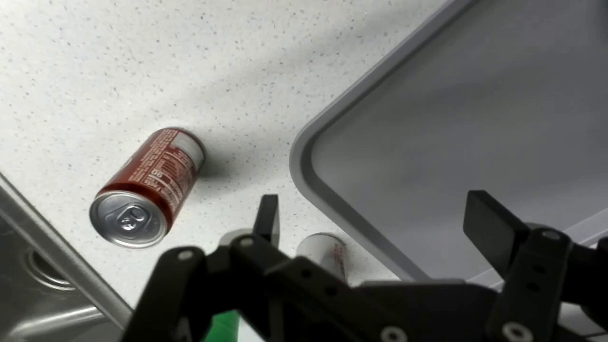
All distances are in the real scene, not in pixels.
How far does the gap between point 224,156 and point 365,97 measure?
0.146 metres

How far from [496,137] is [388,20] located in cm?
14.8

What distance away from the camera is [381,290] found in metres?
0.091

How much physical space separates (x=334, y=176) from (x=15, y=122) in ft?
1.003

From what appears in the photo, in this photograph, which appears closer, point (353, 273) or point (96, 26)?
point (96, 26)

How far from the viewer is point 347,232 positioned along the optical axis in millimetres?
364

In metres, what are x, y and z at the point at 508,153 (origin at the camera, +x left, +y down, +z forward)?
(-0.190, -0.013, 0.328)

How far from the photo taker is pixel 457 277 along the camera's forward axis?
16.41 inches

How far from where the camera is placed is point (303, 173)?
0.329m

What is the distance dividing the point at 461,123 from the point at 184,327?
0.295 metres

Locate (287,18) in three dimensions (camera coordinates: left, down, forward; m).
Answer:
(0.015, -0.117, 0.273)

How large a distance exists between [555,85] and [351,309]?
0.312 meters

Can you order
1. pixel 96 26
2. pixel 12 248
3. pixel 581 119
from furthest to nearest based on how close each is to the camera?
1. pixel 12 248
2. pixel 581 119
3. pixel 96 26

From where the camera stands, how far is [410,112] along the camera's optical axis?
12.14 inches

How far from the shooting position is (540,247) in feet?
0.341

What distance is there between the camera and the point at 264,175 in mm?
350

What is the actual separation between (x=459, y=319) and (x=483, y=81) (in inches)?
10.32

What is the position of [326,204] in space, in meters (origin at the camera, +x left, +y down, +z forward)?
(-0.019, 0.037, 0.345)

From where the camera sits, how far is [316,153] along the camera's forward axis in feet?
1.090

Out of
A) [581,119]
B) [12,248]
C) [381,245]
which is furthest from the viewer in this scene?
[12,248]

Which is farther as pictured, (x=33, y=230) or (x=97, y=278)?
(x=97, y=278)

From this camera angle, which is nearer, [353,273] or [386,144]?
[386,144]

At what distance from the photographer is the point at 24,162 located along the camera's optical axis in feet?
1.141
